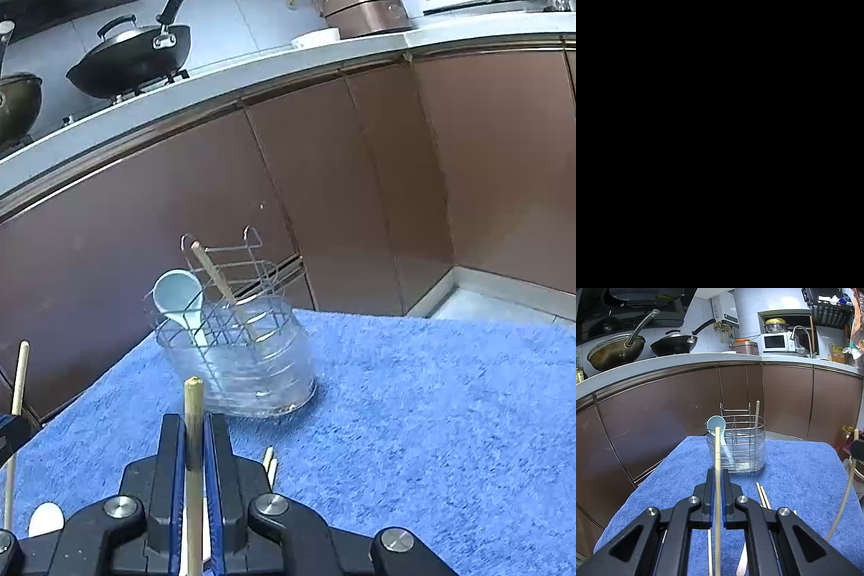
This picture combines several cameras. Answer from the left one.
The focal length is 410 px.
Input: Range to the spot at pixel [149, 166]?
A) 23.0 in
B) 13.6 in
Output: A
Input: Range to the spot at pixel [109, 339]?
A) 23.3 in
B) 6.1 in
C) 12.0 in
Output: A
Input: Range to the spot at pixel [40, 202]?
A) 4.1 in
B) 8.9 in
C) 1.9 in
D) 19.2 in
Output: D
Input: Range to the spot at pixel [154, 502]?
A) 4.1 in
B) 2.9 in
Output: B
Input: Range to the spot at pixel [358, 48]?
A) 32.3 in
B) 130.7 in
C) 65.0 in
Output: A
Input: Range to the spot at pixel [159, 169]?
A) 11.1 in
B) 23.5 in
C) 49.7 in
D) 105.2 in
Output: B
